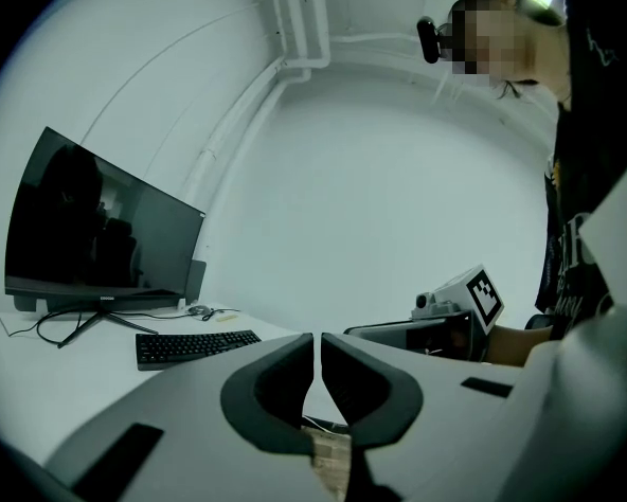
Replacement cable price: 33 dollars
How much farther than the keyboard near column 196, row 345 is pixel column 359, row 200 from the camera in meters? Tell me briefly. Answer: Just about 0.585 m.
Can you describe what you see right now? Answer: I see a white room through a wide-angle view, with a dark monitor and black keyboard on a white surface to the left, dark gripper jaws in the foreground, and a person in dark clothing holding a device with a black-and-white marker on the right.
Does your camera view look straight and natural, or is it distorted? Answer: It is distorted, with the strong curved bending of a fisheye-style lens.
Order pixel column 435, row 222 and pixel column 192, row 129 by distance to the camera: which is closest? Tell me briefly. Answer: Pixel column 192, row 129 is closer.
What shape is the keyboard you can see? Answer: The keyboard is a long, flat rectangle.
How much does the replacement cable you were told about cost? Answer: The replacement cable costs 33 dollars.
